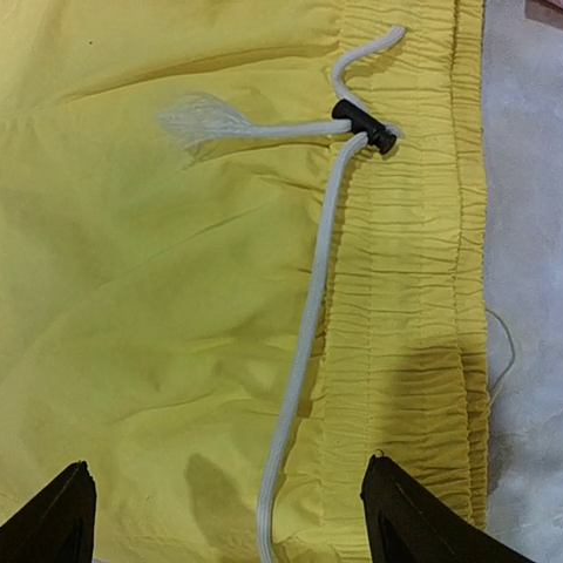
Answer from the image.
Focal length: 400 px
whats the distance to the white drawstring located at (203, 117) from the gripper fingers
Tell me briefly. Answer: Approximately 14.3 cm.
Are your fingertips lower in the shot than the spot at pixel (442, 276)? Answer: Yes.
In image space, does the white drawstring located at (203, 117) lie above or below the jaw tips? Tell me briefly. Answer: The white drawstring located at (203, 117) appears above the jaw tips in the frame.
